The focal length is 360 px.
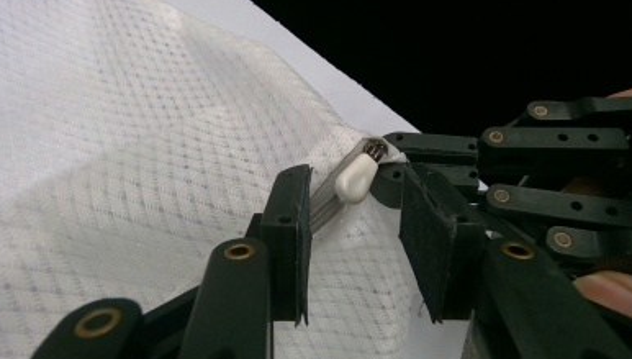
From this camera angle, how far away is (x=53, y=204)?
126mm

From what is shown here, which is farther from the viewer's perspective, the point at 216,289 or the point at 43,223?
the point at 43,223

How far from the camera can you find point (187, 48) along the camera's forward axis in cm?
20.5

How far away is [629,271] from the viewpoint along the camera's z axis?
4.51 inches

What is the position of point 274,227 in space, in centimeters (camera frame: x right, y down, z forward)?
(-0.9, 1.0, 7.4)

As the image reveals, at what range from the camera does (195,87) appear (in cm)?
19.3

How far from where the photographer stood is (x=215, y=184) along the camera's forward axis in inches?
5.61

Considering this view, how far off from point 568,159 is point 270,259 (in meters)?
0.129

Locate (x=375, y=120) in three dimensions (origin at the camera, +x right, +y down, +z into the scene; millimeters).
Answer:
(45, -45, 267)

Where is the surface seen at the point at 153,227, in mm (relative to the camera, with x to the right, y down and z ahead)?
(-61, 18, 133)

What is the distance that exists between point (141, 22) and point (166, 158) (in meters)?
0.111

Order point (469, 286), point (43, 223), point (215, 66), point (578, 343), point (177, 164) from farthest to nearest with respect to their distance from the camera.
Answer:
1. point (215, 66)
2. point (177, 164)
3. point (43, 223)
4. point (469, 286)
5. point (578, 343)

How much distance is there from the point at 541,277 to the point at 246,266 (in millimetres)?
52

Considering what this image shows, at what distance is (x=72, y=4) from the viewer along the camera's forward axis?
0.203 m

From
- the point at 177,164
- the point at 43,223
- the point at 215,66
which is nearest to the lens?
the point at 43,223

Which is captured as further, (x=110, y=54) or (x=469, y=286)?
(x=110, y=54)

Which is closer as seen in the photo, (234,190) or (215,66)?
(234,190)

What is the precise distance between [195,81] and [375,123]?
0.433 feet

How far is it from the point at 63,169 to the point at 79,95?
0.155 feet

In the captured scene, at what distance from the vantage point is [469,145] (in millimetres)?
149

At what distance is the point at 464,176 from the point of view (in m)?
0.137

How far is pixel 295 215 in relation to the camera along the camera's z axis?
0.078 m

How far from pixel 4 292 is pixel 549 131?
7.67 inches
